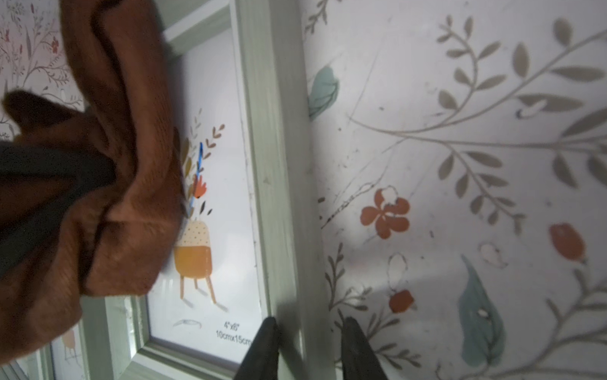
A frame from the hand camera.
> How much farther off is the point at (96,377) than the point at (68,149) in metres? Just the number.
0.062
> So how far is the point at (248,179) from the point at (127,17) in metres? Just the number.
0.087
> distance from the point at (68,149) to the point at (556,286) in metres? Just the number.
0.190
> Estimate depth: the point at (127,17). I need it in metres. Just the number.
0.116
> Work out how far the point at (556,286) is from the camera's viewpoint. I need it in metres. Just the number.
0.068
> Quick one: depth of the point at (553,220) in metres? Just the number.
0.068
> Assess if the point at (248,179) is at a larger distance from the camera than the point at (356,357).
yes
